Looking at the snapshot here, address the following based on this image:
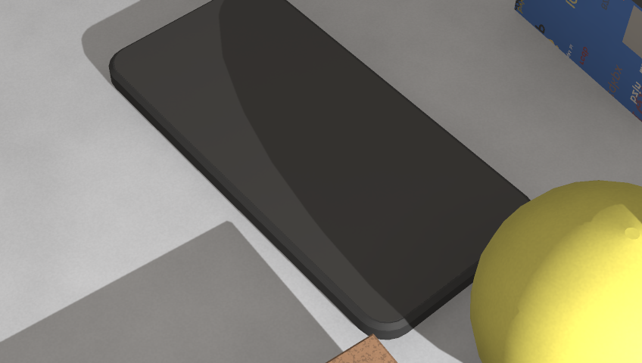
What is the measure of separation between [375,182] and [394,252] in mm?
27

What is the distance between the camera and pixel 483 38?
0.388 meters

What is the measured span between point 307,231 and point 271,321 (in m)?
0.029

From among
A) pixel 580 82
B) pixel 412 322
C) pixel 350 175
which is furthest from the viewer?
pixel 580 82

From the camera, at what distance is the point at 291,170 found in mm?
338

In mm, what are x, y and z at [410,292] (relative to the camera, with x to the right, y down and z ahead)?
(26, 32, 311)

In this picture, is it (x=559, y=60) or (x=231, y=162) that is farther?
(x=559, y=60)

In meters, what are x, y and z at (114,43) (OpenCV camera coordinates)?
(-0.073, -0.049, 0.384)

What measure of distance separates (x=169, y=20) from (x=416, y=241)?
0.133 m

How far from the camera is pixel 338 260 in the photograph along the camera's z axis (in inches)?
12.49

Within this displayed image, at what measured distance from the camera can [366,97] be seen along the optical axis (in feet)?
1.174

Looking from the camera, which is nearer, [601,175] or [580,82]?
[601,175]

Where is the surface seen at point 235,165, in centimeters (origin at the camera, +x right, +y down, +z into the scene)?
(-2.7, -0.5, 33.9)

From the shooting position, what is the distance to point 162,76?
1.190ft

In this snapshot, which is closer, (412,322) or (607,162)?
(412,322)

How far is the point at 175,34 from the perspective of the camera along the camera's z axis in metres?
0.375

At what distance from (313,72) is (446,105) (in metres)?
0.046

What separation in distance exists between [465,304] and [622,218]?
2.92 inches

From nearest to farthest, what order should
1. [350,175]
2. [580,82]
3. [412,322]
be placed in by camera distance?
[412,322] → [350,175] → [580,82]

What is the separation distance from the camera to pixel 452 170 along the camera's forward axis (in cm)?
33.9

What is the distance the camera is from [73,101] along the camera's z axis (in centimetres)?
36.6

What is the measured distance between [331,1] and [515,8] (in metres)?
0.067

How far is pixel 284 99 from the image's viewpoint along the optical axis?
0.357m
